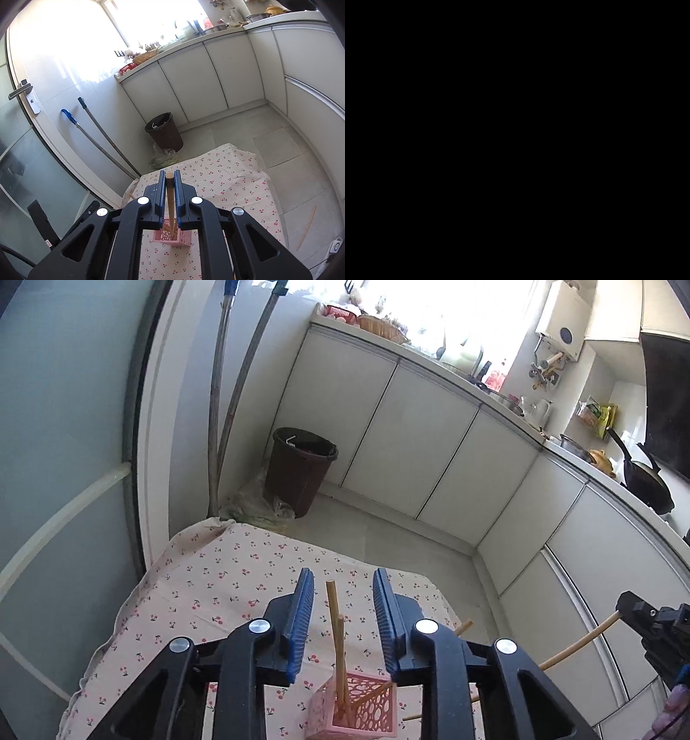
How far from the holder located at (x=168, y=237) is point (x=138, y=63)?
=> 1.299 m
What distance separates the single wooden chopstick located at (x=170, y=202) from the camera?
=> 0.120 m
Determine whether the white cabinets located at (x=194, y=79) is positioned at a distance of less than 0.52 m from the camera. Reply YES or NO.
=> NO
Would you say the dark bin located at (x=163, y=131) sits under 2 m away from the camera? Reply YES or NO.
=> YES
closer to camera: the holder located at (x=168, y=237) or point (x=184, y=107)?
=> the holder located at (x=168, y=237)
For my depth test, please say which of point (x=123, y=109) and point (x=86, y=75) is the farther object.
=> point (x=123, y=109)
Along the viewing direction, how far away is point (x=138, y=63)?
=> 1.061 m
